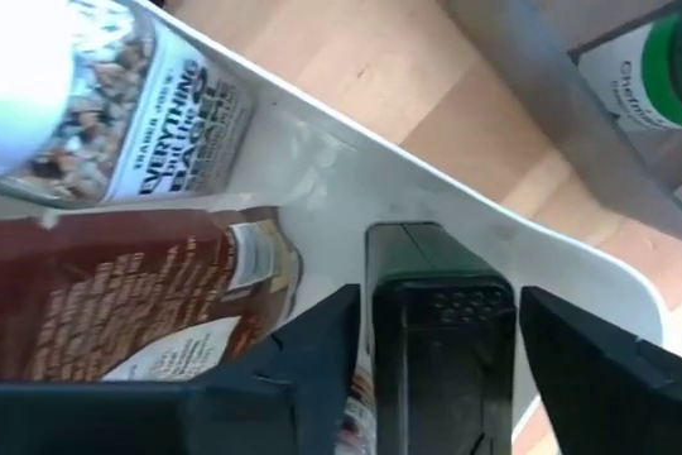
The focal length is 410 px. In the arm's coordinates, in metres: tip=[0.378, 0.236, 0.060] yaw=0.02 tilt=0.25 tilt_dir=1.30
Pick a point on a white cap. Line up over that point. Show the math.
White cap: at (34, 63)
Where the gripper would land: (439, 302)
Gap right in the image ~ -0.062 m
Gap up in the image ~ 0.047 m
Image right, in the arm's axes = (cos(yaw), sin(yaw)) = (cos(0.02), sin(0.02)) = (1.000, 0.020)
Image up, in the arm's axes = (-sin(yaw), cos(yaw)) = (-0.020, 1.000)
Move = gap right * image right + gap up * image up = -0.062 * (1.000, 0.020) + 0.047 * (-0.020, 1.000) = (-0.063, 0.046) m
New position = tip + move = (0.378, 0.236) + (-0.063, 0.046) = (0.315, 0.282) m
Distance to move = sqrt((-0.063)**2 + 0.046**2) = 0.078 m
Lined up already (within 0.02 m)? 0.078 >= 0.02, so no
